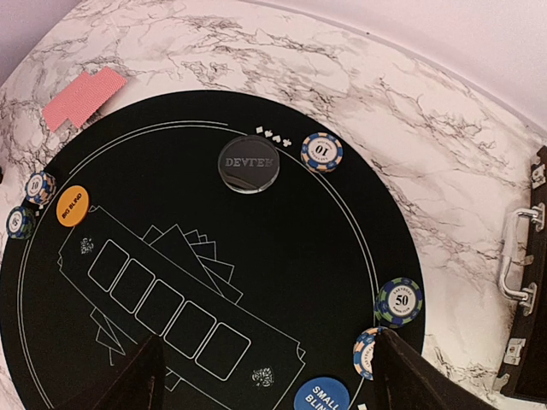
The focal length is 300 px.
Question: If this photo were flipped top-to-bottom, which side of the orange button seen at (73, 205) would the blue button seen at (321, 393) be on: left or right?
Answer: right

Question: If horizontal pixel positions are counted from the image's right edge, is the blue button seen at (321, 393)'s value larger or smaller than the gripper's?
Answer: smaller

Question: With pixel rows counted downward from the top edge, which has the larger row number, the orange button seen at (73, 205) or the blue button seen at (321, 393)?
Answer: the blue button

